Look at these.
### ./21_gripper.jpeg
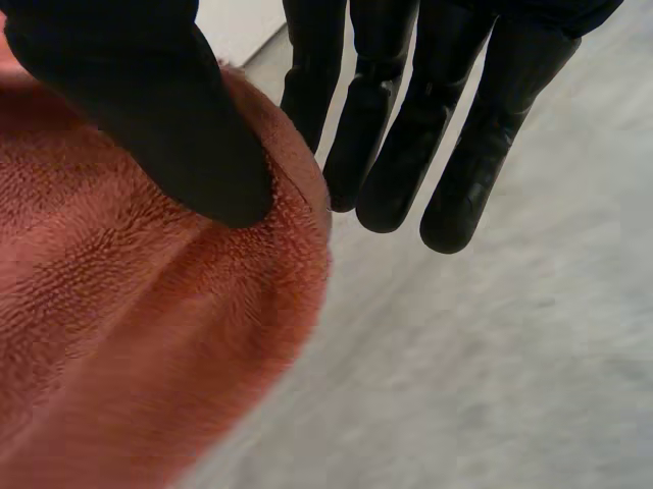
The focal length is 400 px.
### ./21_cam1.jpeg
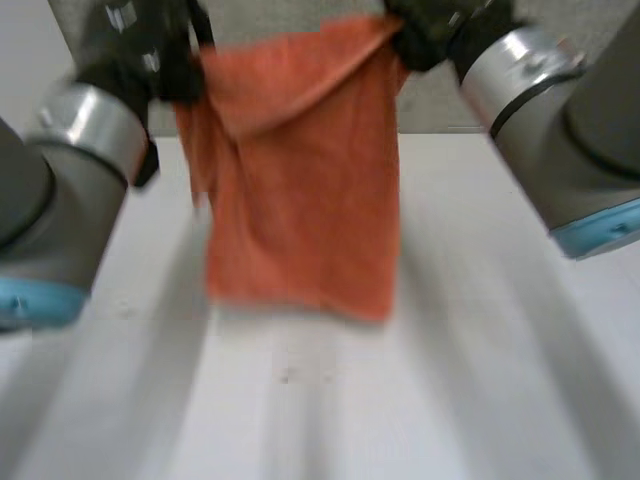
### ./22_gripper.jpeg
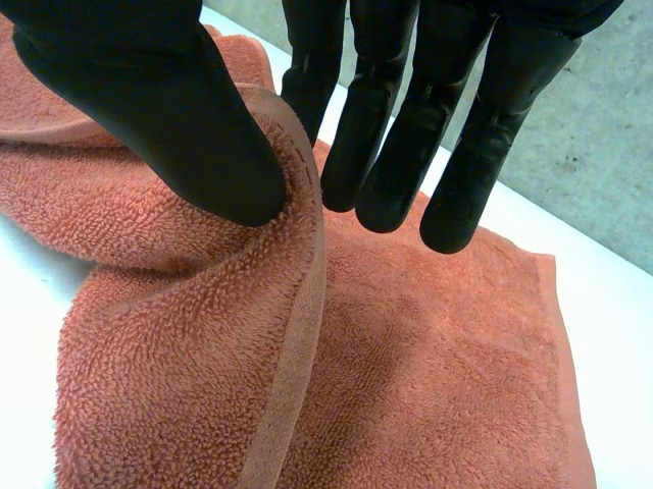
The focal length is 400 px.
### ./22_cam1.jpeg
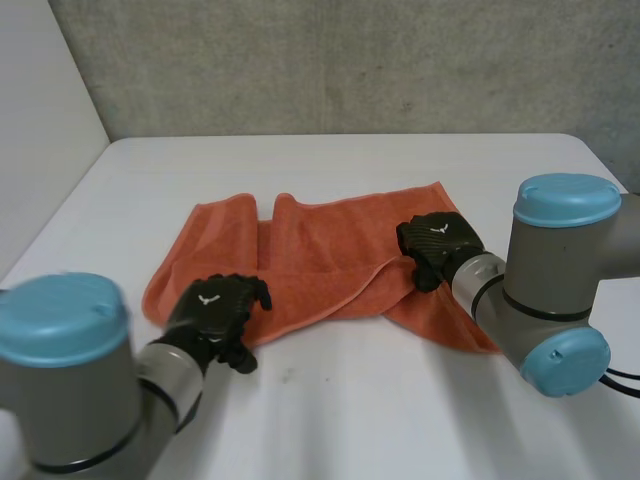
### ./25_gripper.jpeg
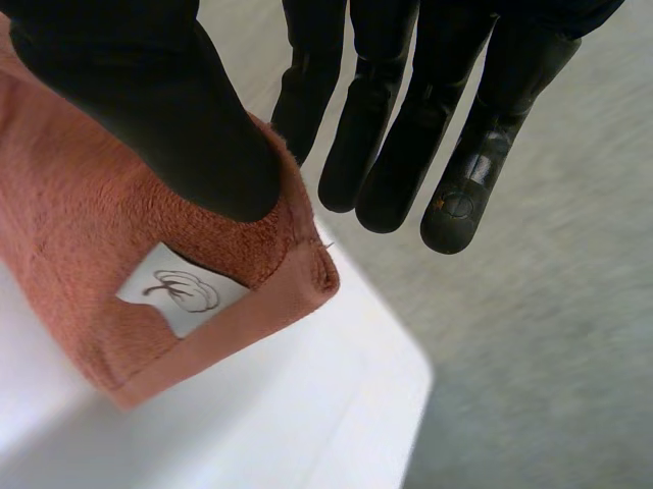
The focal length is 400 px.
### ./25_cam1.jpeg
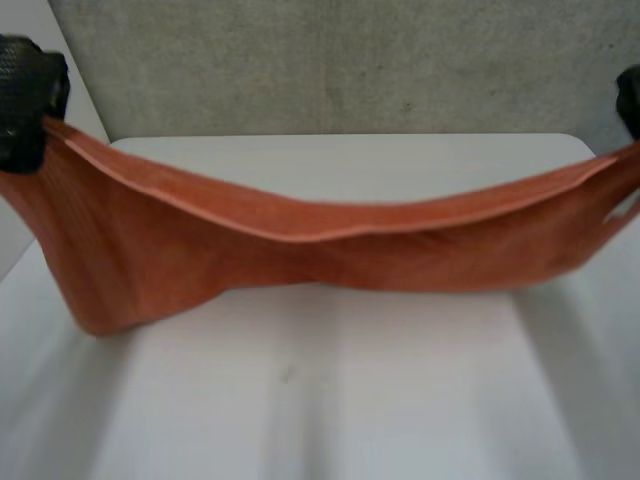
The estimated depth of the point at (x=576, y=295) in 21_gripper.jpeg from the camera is 54 centimeters.
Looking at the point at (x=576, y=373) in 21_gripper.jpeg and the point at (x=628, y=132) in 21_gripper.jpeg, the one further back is the point at (x=628, y=132) in 21_gripper.jpeg.
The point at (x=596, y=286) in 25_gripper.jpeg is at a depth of 65 centimeters.
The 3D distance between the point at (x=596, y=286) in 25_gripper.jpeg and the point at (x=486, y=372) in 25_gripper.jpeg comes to 25 centimeters.
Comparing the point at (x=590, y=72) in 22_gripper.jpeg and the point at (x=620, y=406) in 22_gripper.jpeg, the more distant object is the point at (x=590, y=72) in 22_gripper.jpeg.
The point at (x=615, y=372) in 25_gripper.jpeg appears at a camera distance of 68 centimeters.
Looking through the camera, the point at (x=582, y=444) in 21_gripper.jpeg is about 49 centimeters away.
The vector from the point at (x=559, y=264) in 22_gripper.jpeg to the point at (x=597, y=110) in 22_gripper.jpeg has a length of 21 centimeters.
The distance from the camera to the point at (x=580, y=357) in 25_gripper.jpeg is 69 centimeters.
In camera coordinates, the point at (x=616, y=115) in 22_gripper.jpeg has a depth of 51 centimeters.
